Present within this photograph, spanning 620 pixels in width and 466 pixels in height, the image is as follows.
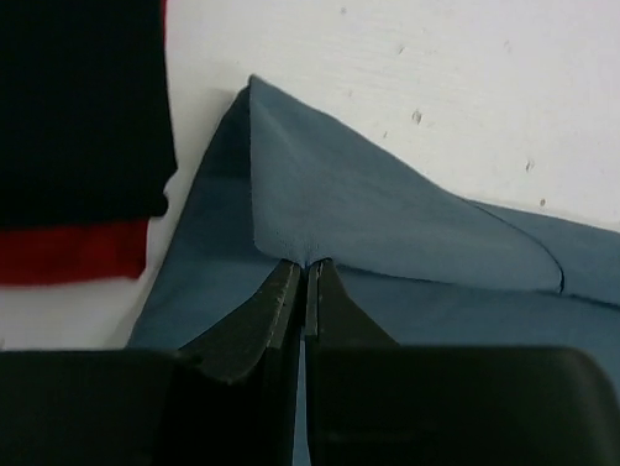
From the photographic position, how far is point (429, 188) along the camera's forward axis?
0.974ft

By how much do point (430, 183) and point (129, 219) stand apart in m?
0.176

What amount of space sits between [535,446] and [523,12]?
0.381 metres

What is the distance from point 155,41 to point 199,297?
12.9cm

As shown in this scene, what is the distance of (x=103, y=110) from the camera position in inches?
8.65

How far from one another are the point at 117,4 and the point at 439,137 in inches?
7.87

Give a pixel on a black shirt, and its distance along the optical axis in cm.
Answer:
(43,61), 21.3 cm

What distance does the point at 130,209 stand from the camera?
227mm

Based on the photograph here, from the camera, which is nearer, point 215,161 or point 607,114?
point 215,161

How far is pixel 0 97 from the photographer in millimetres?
207

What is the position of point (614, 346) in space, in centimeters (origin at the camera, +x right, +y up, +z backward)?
(20.6, -7.7, -32.0)

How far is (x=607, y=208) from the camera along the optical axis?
34.1 cm

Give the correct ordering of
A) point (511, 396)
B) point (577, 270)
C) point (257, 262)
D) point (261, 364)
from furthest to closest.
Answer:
point (577, 270), point (257, 262), point (261, 364), point (511, 396)

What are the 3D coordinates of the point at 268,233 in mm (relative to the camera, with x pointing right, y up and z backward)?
(-22, 0, -261)

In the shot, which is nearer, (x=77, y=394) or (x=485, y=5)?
(x=77, y=394)

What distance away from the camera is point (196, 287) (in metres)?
0.257

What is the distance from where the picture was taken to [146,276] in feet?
0.839

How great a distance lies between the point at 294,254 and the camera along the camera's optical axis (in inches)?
10.39

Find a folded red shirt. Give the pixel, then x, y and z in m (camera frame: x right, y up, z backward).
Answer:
(37, 252), at (-0.128, -0.009, -0.229)
